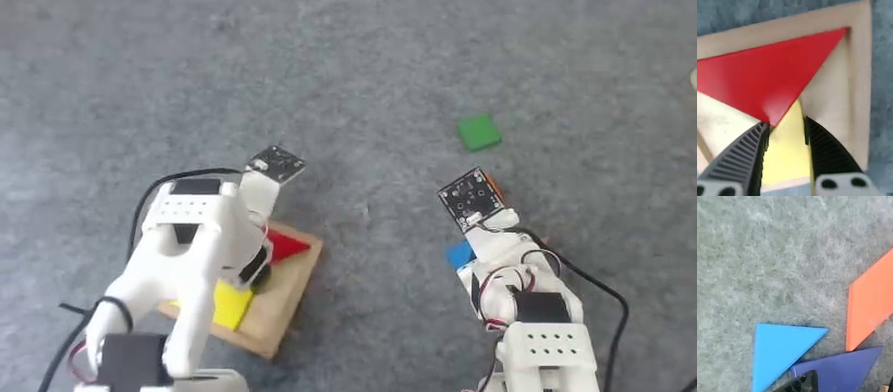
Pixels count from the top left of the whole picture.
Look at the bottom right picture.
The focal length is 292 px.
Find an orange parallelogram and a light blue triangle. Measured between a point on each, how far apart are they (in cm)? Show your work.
Orange parallelogram: at (881, 291), depth ≈ 15.4 cm
Light blue triangle: at (775, 353), depth ≈ 13.6 cm
Offset in the image plane ≈ 6.1 cm
Depth offset = 15.4 - 13.6 = 1.8 cm
Straight-line distance = √(offset in the image plane² + depth offset²) = √(6.1² + 1.8²) = 6.4 cm
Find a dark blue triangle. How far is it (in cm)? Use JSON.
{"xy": [834, 385], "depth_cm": 14.3}
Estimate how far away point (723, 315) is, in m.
0.138
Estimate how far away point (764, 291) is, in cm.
14.3
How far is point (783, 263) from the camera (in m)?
0.147
